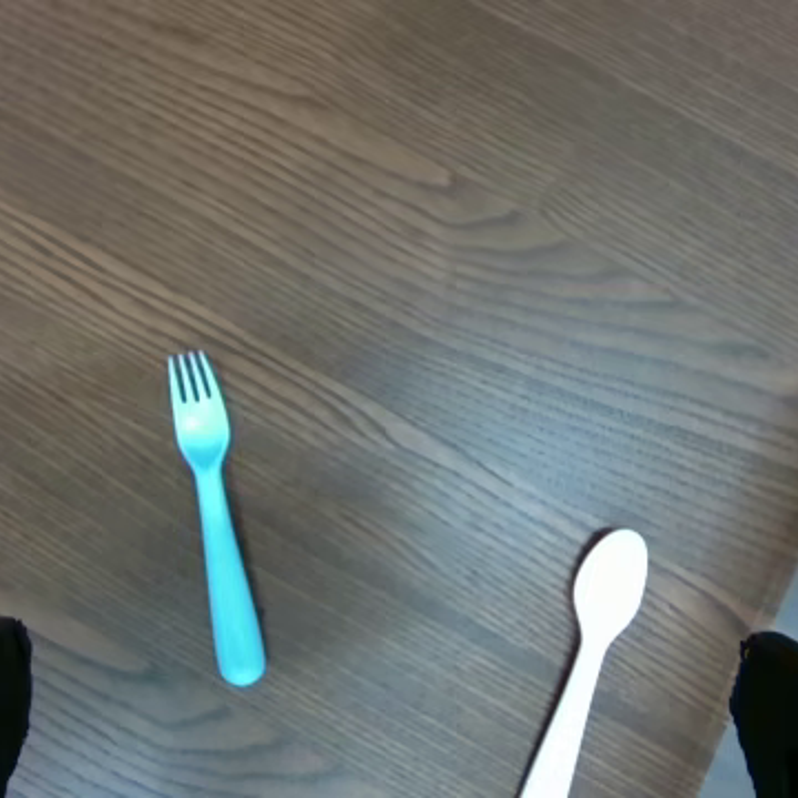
47cm forward along the gripper axis — would that still leave it short of the blue fork seen at (196, 397)? No.
Do I correct left or right to get aligned with the blue fork seen at (196, 397)? Left.
For the white spoon seen at (610, 584), what's the left/right correction for the gripper, in cm? Roughly is fine. Right: 11cm.
Distance from the jaw tips to the white spoon seen at (610, 584) along the approach axis, in cm? Roughly is fine. Roughly 20cm.
